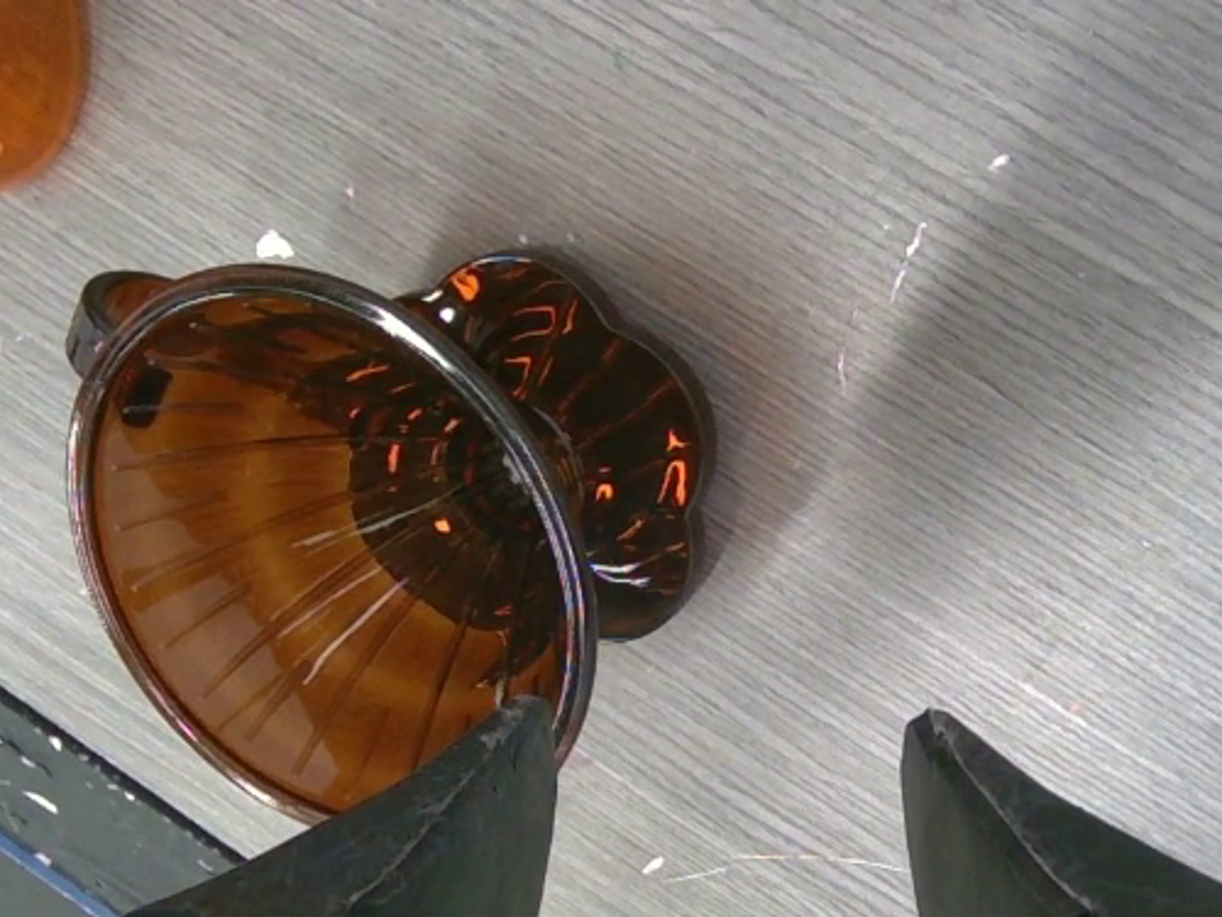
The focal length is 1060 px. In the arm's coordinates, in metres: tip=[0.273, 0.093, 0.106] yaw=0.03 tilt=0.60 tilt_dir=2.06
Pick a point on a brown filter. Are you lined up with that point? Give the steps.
Brown filter: at (316, 548)
Where the gripper would land if lowered straight down: (859, 539)
Error right in the picture ≈ -0.111 m
Error up in the picture ≈ 0.000 m
Picture right, in the arm's axes = (cos(yaw), sin(yaw)) = (cos(0.03), sin(0.03)) = (1.000, 0.030)
Picture up, in the arm's axes = (-sin(yaw), cos(yaw)) = (-0.030, 1.000)
Move = error right * picture right + error up * picture up = -0.111 * (1.000, 0.030) + 0.000 * (-0.030, 1.000) = (-0.111, -0.003) m
Target = tip + move = (0.273, 0.093) + (-0.111, -0.003) = (0.162, 0.090) m
Distance to move = sqrt((-0.111)^2 + (-0.003)^2) = 0.111 m
Lined up (within 0.02 m)? 0.111 >= 0.02, so no
